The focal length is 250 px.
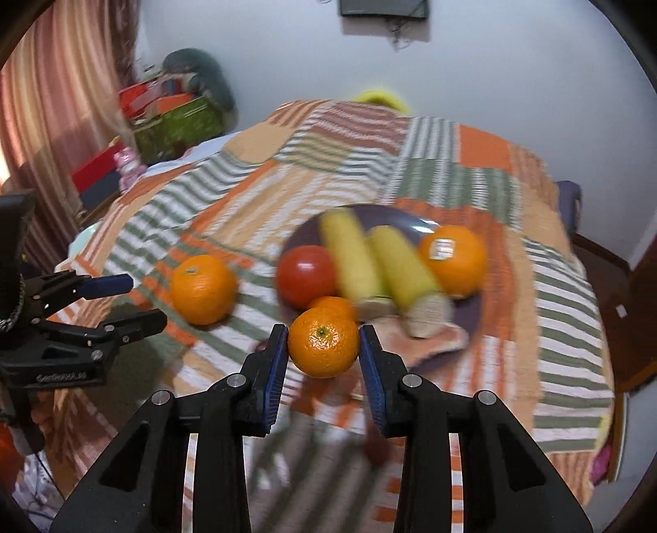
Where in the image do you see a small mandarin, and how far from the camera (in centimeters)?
(324,342), 10.4 centimeters

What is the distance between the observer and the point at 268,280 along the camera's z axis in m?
0.235

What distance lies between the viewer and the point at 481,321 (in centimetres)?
18.5

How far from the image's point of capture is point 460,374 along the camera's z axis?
0.563 feet

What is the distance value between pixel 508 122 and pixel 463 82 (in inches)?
11.50

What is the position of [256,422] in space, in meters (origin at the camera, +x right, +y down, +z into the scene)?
(-0.018, 0.042, 0.061)

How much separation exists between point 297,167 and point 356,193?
0.388ft

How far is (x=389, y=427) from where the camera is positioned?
0.198 feet

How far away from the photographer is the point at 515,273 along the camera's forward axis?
220mm

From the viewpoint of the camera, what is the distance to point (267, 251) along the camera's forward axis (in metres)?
0.255

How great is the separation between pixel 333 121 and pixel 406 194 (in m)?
0.248

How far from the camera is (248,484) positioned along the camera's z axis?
0.396 ft

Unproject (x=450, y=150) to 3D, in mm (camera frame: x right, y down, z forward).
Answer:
(235, -221, 381)

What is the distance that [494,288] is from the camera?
0.698 feet

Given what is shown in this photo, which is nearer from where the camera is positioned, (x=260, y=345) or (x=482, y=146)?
(x=260, y=345)

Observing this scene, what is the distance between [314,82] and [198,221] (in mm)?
1218

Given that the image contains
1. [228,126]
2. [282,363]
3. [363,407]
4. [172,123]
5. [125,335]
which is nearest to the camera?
[282,363]

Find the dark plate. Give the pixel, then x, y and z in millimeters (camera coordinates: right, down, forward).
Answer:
[472,315], at (132, 38, 192)

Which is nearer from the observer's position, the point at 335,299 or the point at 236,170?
the point at 335,299
